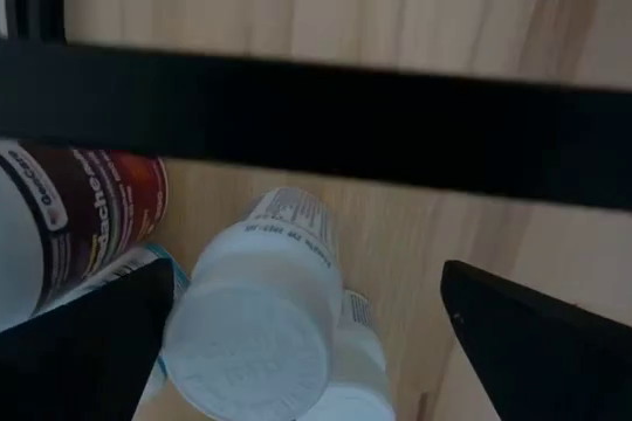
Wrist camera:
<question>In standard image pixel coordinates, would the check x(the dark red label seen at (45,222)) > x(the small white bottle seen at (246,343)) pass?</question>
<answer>no</answer>
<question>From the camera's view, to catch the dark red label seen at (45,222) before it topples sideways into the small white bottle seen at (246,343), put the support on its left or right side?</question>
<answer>right</answer>
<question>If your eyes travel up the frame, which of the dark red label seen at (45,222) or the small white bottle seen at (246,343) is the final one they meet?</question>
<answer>the dark red label</answer>
